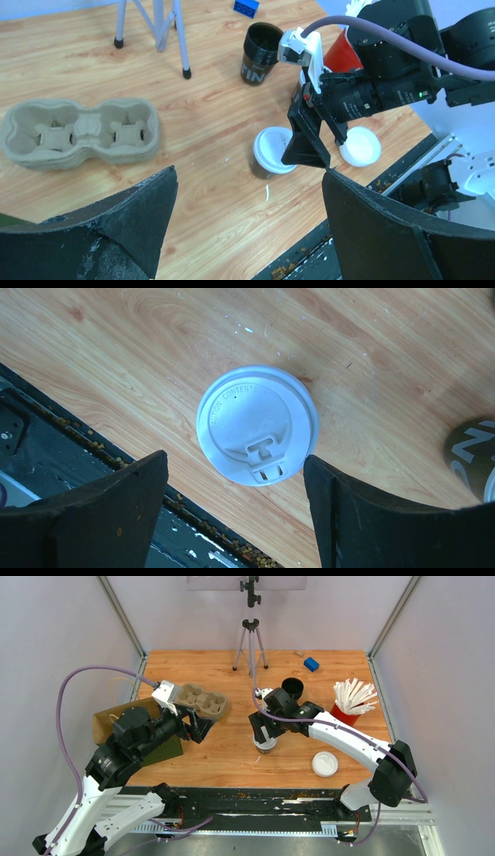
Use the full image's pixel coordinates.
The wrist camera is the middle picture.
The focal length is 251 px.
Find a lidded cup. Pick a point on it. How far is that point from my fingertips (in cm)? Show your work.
Where the fingertips would meet: pixel (235, 457), depth ≈ 14.9 cm
Lidded cup: pixel (258, 425), depth ≈ 17.2 cm
Ahead = object depth - fingertip depth = 17.2 - 14.9 = 2.3 cm
Right of the fingertips ≈ 1.5 cm
Down from the fingertips ≈ -1.9 cm
Straight-line distance = √(ahead² + right² + down²) = √(2.3² + 1.5² + (-1.9)²) = 3.3 cm
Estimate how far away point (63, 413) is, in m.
0.335
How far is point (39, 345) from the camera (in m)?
0.301
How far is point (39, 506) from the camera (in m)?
0.070
